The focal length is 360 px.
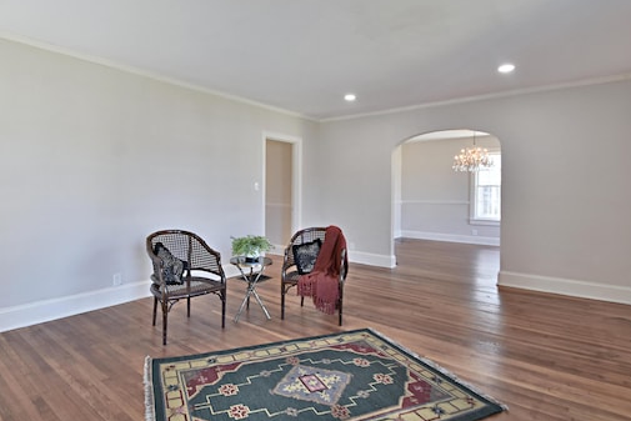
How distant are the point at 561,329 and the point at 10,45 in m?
5.62

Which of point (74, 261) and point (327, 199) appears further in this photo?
point (327, 199)

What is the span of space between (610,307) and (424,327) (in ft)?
7.75

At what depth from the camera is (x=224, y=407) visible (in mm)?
2130

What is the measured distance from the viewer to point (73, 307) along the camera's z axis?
3.47m

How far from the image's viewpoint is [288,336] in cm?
319

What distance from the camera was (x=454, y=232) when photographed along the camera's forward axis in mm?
9351

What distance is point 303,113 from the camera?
20.1 feet

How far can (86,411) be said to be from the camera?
2032 millimetres

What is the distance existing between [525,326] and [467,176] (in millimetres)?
5994

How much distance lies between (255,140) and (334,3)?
3174mm

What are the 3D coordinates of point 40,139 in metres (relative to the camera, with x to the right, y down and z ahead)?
(-2.57, -0.67, 3.16)

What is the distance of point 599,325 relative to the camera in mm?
3734

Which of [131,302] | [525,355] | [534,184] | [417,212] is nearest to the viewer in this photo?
[525,355]

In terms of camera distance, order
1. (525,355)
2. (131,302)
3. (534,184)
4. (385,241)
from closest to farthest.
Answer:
(525,355), (131,302), (534,184), (385,241)

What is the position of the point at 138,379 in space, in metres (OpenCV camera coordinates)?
(-1.19, 1.12, 2.40)

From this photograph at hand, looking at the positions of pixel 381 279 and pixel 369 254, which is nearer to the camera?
pixel 381 279

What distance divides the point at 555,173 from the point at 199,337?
461 centimetres

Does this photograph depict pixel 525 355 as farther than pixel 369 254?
No

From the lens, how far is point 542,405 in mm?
2310

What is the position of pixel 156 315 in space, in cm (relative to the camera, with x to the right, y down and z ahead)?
(-158, 103, 353)

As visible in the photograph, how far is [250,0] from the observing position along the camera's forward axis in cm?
241

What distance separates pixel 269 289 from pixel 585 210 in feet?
13.0
